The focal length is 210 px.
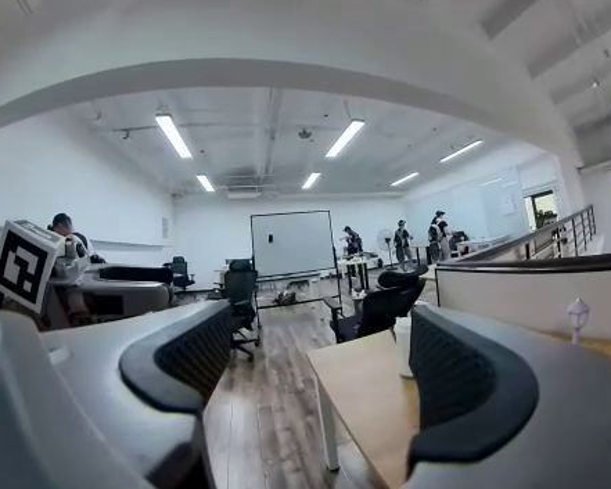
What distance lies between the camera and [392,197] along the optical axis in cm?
578.9

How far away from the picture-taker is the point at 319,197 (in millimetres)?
5537

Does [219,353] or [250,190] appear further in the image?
[250,190]

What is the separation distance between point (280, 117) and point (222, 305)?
12.491 feet

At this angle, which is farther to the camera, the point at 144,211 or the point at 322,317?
the point at 144,211

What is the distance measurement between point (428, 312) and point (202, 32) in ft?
4.670

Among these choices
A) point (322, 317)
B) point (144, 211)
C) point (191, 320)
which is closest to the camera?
point (191, 320)

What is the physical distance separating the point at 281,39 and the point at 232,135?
120.49 inches

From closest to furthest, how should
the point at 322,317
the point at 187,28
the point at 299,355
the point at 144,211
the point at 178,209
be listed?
the point at 187,28
the point at 299,355
the point at 322,317
the point at 144,211
the point at 178,209

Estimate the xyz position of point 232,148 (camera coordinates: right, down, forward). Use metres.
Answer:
(-1.574, -1.959, 3.959)

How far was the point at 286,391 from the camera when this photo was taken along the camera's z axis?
5.353 feet

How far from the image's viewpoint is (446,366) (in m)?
0.060

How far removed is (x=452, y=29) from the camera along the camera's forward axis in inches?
48.37

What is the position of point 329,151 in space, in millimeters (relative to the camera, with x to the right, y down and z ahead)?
(414, -1639, 3433)

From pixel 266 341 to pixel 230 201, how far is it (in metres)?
3.957

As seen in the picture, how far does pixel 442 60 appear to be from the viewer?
110.9 centimetres

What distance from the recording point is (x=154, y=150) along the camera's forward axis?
329.6 centimetres

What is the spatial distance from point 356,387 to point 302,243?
99.02 inches

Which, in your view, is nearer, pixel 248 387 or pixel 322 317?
pixel 248 387

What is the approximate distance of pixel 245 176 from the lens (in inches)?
205.79

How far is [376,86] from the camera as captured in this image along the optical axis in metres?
1.027

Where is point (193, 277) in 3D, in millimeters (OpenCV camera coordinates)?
(-2910, 935, 5188)

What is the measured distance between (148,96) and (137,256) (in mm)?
3319
